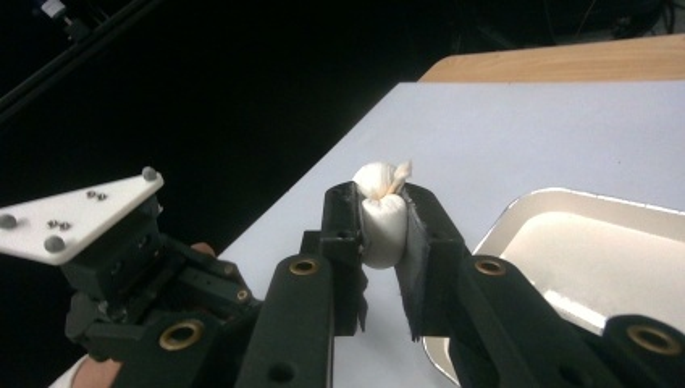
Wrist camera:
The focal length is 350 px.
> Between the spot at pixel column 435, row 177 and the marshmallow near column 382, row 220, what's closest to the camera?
the marshmallow near column 382, row 220
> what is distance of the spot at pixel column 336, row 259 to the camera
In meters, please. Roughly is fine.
roughly 0.08 meters
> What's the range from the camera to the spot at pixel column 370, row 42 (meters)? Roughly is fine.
roughly 1.14 meters
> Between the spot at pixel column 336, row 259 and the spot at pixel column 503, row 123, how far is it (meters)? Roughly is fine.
roughly 0.34 meters
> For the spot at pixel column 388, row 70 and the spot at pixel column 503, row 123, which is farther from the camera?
the spot at pixel column 388, row 70
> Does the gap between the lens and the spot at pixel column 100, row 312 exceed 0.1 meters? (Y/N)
Y
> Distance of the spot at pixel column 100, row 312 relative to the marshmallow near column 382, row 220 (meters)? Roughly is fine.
roughly 0.19 meters
